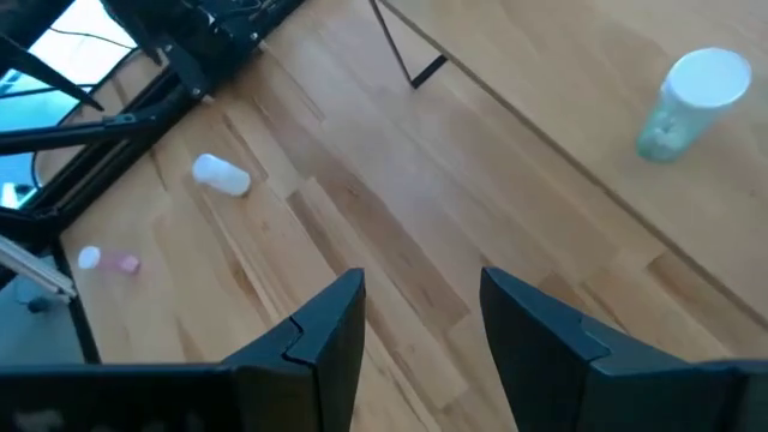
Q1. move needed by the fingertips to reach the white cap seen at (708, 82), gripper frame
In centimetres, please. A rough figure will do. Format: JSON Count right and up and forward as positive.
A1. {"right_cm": 11, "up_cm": 5, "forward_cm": 6}

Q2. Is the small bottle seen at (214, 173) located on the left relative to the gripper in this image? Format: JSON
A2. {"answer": true}

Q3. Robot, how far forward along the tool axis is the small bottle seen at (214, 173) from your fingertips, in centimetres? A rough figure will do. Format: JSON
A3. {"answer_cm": 32}

